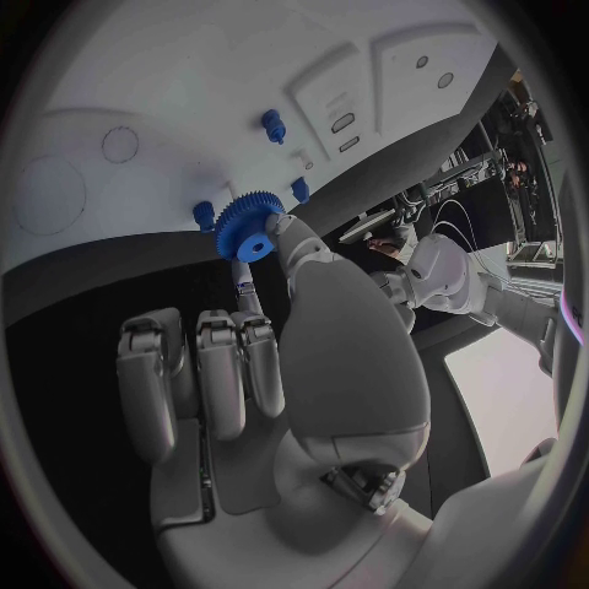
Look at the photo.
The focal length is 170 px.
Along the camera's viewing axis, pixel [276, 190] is 8 inches out.
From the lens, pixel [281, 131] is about 4 inches away.
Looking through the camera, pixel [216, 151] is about 4 inches away.
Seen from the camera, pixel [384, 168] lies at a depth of 10 inches.
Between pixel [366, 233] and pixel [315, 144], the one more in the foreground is pixel [315, 144].
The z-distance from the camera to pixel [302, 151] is 6 inches.
